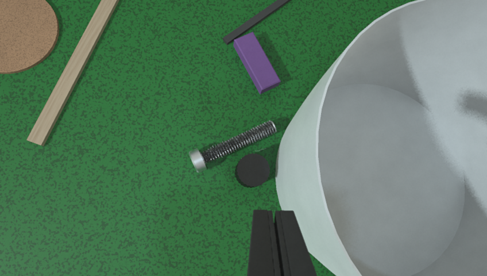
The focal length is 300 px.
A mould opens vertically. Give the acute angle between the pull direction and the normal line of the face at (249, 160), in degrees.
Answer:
0
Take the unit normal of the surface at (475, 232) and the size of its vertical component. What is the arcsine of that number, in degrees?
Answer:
4
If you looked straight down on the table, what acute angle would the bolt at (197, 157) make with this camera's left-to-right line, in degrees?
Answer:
26
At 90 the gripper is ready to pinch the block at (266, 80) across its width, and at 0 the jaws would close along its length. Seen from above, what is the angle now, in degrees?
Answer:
61
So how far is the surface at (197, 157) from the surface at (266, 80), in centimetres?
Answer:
11.7
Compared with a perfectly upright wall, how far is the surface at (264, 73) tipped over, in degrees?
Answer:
90
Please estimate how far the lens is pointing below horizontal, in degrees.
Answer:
77
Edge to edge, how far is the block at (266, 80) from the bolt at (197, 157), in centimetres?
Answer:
3.5
